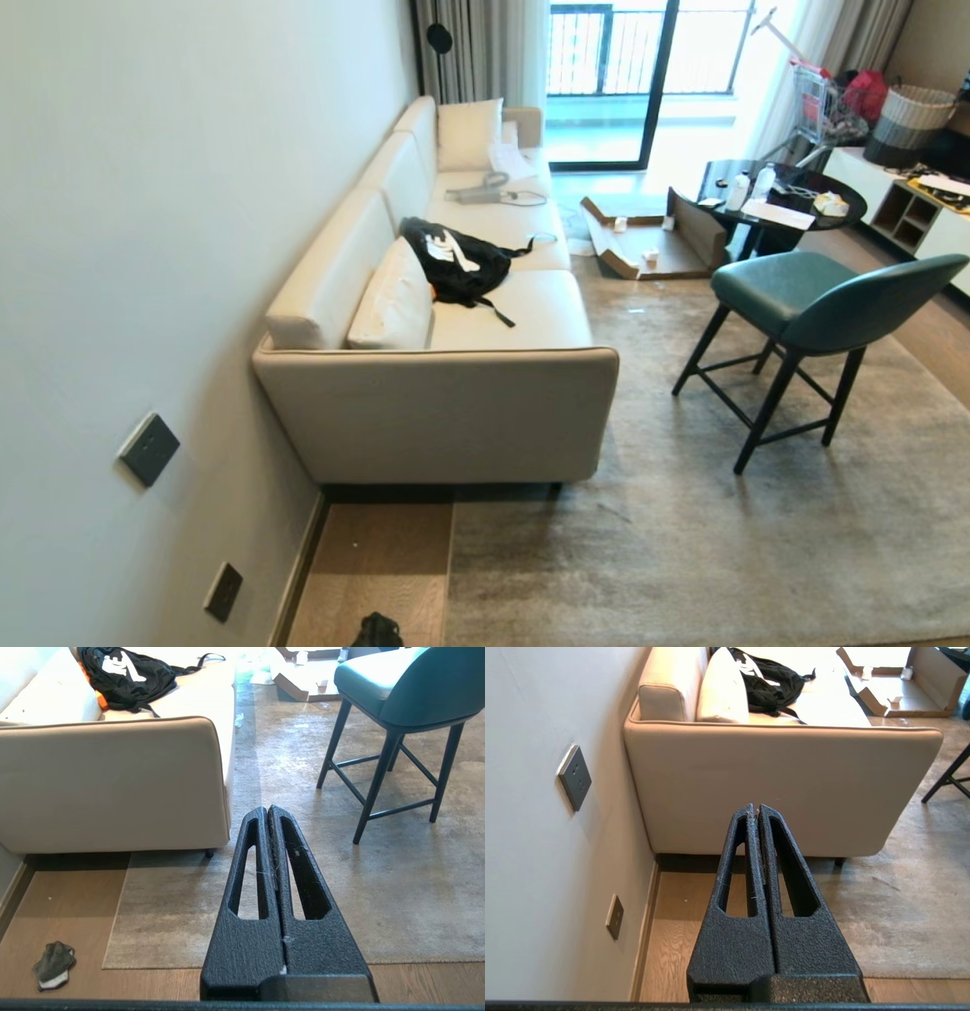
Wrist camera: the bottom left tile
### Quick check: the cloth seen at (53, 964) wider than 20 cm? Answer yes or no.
No.

